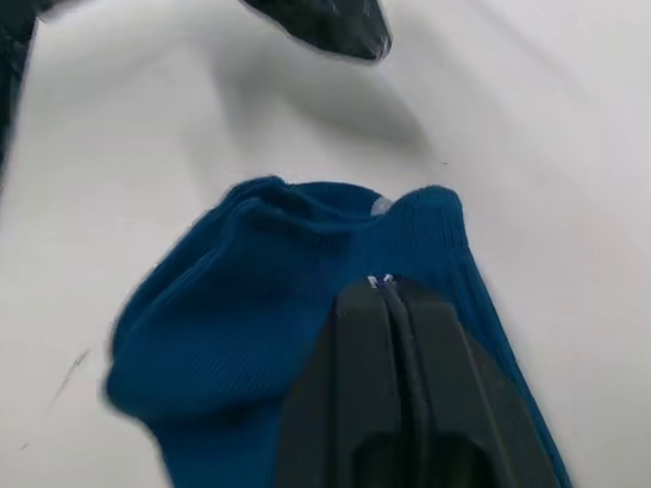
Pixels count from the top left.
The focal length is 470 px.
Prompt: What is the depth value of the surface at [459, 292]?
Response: 11.0 cm

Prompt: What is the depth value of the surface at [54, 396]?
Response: 16.3 cm

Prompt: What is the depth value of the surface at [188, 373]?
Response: 10.5 cm

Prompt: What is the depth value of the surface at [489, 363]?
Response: 6.7 cm

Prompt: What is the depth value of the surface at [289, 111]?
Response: 21.5 cm

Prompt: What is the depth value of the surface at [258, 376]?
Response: 10.4 cm

